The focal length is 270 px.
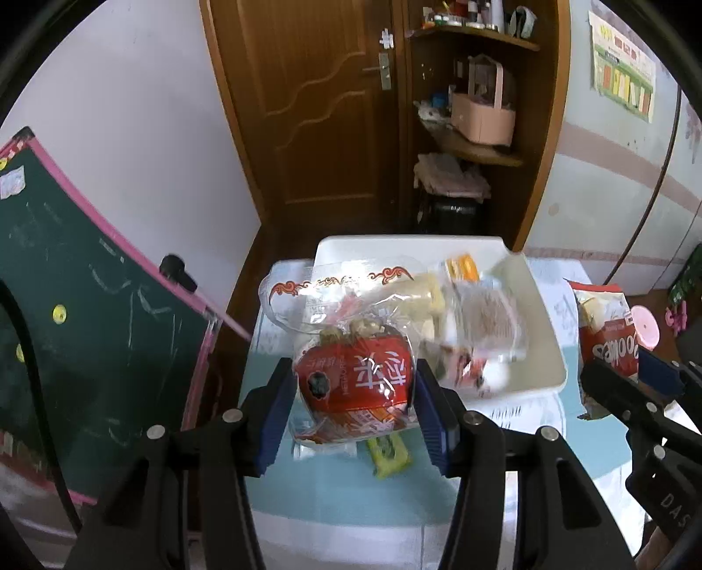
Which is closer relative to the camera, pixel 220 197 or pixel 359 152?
pixel 220 197

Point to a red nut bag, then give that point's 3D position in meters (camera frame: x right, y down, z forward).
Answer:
(354, 376), at (0.002, 0.028, 0.094)

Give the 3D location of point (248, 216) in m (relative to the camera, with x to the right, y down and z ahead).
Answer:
(-0.571, -0.459, 1.416)

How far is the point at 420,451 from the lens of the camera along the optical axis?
0.279m

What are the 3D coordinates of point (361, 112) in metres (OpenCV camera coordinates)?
(0.061, -0.884, 1.072)

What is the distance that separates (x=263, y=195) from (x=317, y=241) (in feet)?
1.422

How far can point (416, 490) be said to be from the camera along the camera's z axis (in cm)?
24.8

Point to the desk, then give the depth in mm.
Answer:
(306,496), 255 mm

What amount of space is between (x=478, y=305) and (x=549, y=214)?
2.501 ft

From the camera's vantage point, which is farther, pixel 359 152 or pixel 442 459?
pixel 359 152

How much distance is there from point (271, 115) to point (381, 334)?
139.4 centimetres

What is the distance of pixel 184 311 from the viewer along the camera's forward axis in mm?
517

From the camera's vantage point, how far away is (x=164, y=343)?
17.75 inches

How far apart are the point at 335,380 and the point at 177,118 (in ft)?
3.734

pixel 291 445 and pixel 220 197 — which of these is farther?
pixel 220 197

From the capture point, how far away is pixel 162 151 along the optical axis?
2.215 ft

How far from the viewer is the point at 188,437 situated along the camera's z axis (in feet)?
0.219

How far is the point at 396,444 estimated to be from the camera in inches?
10.82

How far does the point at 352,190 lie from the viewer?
1432 mm
